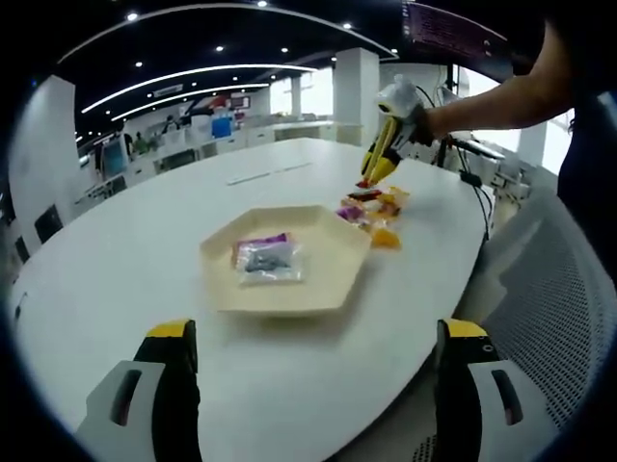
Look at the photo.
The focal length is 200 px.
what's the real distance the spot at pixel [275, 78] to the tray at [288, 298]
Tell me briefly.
Roughly 687.7 centimetres.
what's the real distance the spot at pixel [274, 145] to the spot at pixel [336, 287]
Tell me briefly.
Roughly 104.6 centimetres.
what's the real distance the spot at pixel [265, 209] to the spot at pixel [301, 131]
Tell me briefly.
Roughly 308.4 centimetres.
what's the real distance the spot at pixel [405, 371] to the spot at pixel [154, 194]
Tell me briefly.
Roughly 80.6 centimetres.
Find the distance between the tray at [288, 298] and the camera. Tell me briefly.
20.9 centimetres, roughly.
